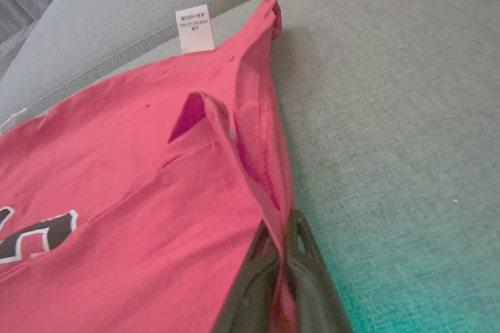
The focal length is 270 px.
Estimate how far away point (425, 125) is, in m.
0.128
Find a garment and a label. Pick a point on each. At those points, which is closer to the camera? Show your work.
Garment: at (130, 187), depth ≈ 14.5 cm
Label: at (192, 17), depth ≈ 20.8 cm
Comparison: 14.5 < 20.8
Closer to the camera: garment
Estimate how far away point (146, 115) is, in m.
0.192
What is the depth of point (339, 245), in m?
0.112
